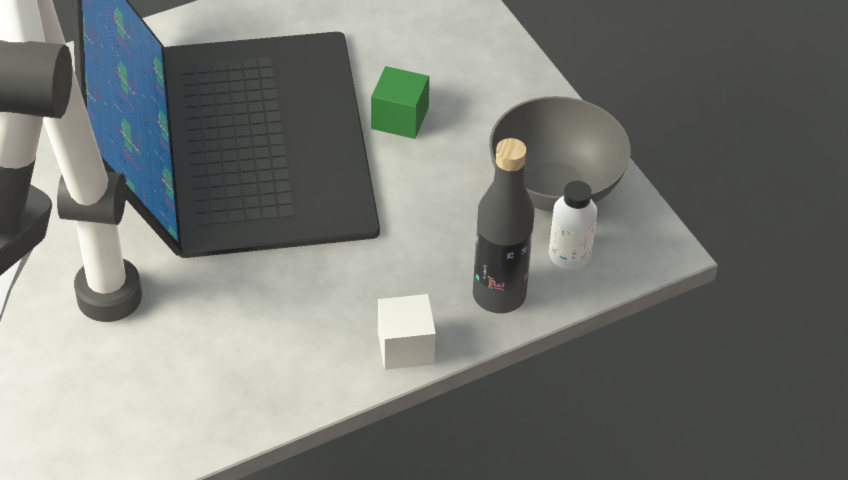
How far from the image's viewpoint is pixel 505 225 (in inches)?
74.80

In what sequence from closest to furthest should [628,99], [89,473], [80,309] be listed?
1. [89,473]
2. [80,309]
3. [628,99]

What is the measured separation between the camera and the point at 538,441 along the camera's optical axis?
2.660m

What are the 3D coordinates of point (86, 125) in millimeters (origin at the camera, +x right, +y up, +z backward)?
(-324, 110, -1749)

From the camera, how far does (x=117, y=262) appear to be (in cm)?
194.6

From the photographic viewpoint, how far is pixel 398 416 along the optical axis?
105.66 inches

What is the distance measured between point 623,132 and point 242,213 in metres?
0.447

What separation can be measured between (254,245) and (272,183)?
0.094 metres

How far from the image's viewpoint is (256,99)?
2198 mm

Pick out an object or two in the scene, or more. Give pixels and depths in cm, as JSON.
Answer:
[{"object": "bowl", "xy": [564, 147], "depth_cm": 215.8}, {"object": "bottle", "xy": [573, 227], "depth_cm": 199.7}]

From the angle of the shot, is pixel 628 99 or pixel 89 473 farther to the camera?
pixel 628 99

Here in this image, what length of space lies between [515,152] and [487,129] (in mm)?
346

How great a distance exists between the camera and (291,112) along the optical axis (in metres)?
2.187

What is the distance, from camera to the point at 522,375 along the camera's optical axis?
8.981 ft

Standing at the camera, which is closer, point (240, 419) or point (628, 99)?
point (240, 419)

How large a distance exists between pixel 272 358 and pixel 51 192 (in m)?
0.357

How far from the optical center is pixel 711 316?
9.248 ft

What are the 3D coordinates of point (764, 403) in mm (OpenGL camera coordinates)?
(507, -243, -2713)
